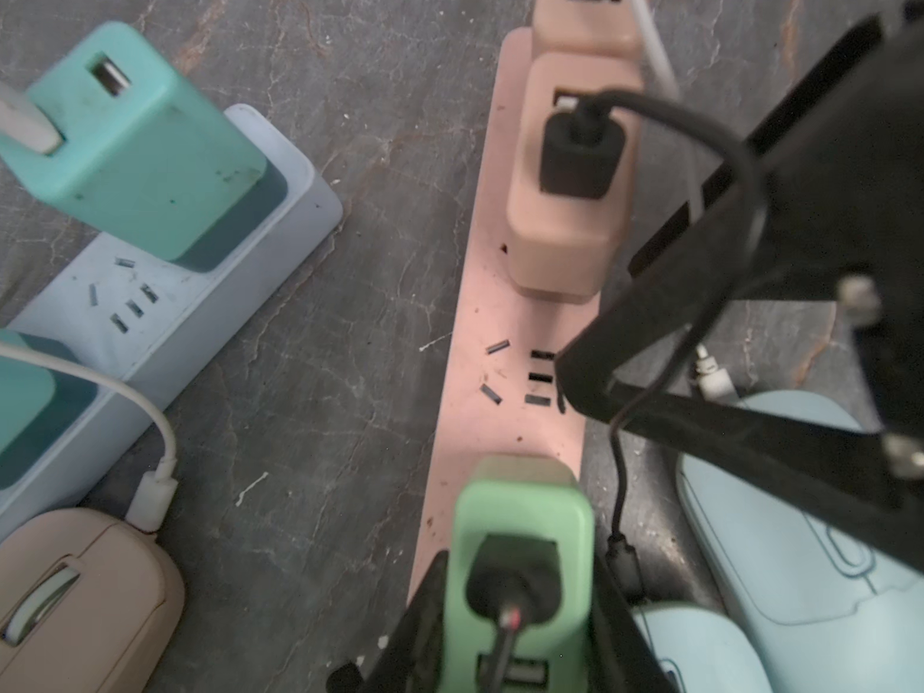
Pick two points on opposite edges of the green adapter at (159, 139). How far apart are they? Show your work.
True size ≈ 3.9 cm
Edge pixels: (80, 220), (203, 96)
Apparent size = √((203 - 80)² + (220 - 96)²) = 175 px
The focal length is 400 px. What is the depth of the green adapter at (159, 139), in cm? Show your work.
Distance = focal length × true size / apparent size = 400 × 3.9 / 175 = 8.9 cm
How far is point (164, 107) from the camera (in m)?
0.091
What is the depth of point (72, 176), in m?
0.087
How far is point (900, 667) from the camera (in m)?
0.099
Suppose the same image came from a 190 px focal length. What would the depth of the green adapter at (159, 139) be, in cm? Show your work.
Distance = focal length × true size / apparent size = 190 × 3.9 / 175 = 4.2 cm
